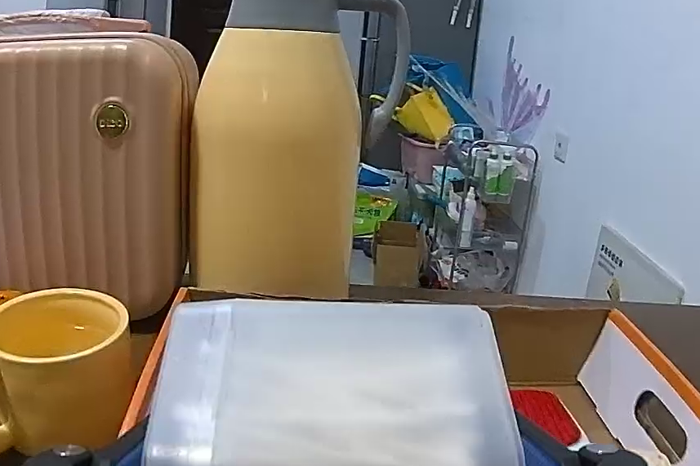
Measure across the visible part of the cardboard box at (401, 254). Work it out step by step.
Actual size ~ 18.7 cm
Edges: (374, 252), (425, 256)
Size in the image = sqrt((425 - 374)**2 + (256 - 252)**2) = 51 px
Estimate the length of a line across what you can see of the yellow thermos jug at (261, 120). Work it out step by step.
Actual size ~ 14.8 cm
Edges: (193, 110), (375, 137)
Size in the image = sqrt((375 - 193)**2 + (137 - 110)**2) = 184 px
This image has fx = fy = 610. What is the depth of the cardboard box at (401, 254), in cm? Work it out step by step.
Depth = focal length * actual size / size in the image = 610 * 18.7 / 51 = 223.7 cm
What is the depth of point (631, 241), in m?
1.380
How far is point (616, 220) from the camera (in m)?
1.471
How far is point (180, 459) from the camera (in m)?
0.117
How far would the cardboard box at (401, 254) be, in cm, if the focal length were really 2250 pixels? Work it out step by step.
Depth = focal length * actual size / size in the image = 2250 * 18.7 / 51 = 825.0 cm
